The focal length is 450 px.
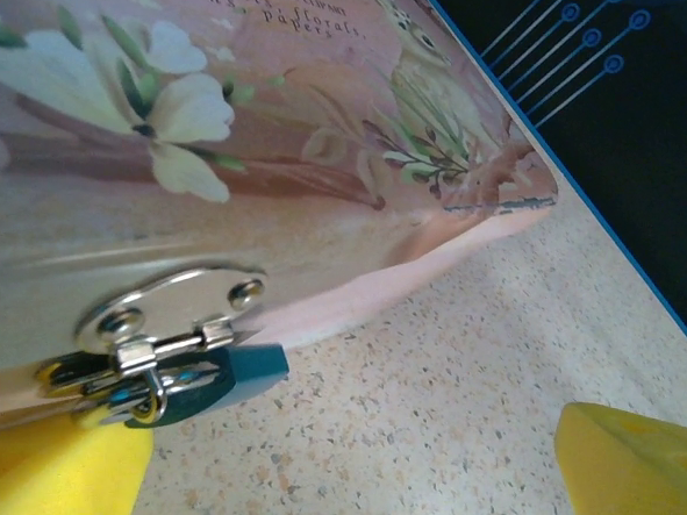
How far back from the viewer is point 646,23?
1.456ft

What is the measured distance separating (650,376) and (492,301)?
0.173m

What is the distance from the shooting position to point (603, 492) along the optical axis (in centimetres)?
7.7

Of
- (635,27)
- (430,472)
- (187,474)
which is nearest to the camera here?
(187,474)

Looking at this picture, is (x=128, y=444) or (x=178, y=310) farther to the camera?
(x=128, y=444)

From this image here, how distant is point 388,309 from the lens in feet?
0.628

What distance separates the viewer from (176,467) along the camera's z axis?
11.3 centimetres

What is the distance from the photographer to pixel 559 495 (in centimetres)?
19.5

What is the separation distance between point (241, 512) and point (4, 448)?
64 mm

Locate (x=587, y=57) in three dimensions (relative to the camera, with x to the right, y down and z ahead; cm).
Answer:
(26.3, -21.5, 48.2)

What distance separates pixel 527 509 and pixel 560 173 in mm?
371

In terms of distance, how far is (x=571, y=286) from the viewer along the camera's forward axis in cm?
32.4

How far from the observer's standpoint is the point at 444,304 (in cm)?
21.8

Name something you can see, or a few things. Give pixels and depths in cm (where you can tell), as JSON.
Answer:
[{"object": "silver hasp", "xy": [165, 312], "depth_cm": 5.6}, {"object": "padlock", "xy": [207, 381]}]

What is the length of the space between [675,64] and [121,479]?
55.9 centimetres

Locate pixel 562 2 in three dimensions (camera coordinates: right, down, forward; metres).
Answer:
(0.237, -0.276, 0.485)

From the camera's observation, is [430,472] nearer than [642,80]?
Yes

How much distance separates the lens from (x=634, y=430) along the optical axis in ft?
0.251
